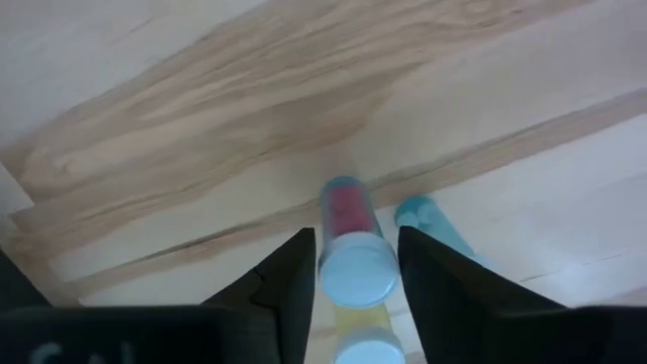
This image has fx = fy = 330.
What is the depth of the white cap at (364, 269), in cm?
10.0
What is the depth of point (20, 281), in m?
0.167
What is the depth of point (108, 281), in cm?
17.3
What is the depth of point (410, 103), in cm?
14.4
